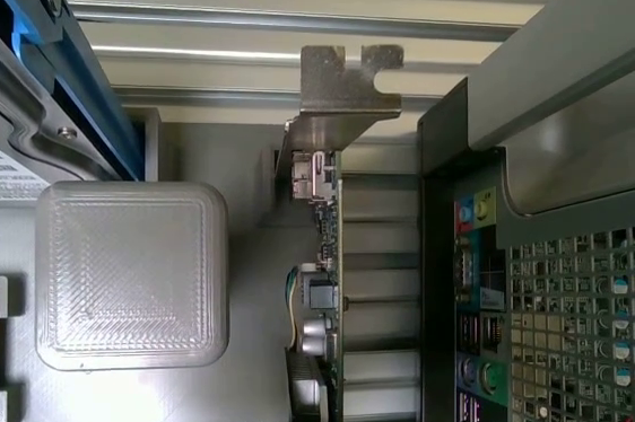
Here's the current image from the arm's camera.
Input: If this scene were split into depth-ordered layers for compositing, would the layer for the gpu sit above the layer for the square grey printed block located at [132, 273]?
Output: no
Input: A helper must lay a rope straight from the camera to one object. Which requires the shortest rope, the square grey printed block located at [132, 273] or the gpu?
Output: the square grey printed block
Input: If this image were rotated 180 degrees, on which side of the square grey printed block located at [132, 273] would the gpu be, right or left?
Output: left
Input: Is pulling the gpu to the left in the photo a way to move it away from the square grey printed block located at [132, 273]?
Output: no
